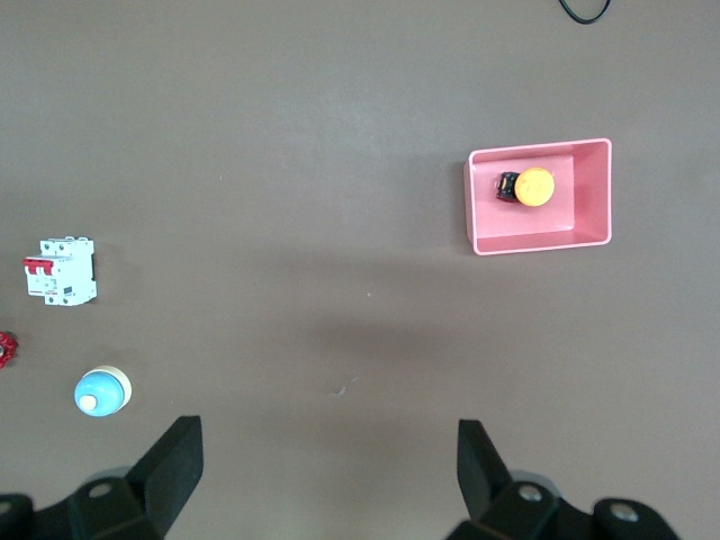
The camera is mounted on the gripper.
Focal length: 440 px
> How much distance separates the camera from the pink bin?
518 millimeters
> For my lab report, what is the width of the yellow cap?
39 millimeters
